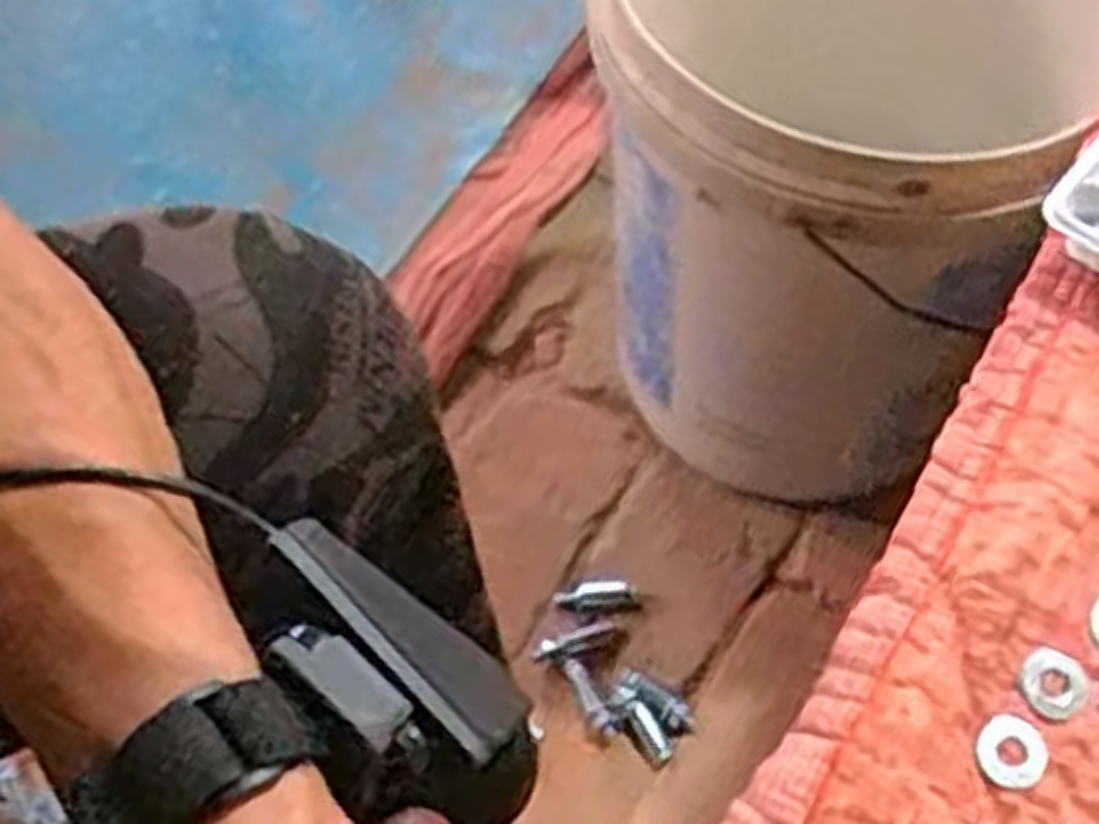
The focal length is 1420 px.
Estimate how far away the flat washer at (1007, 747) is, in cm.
43.8
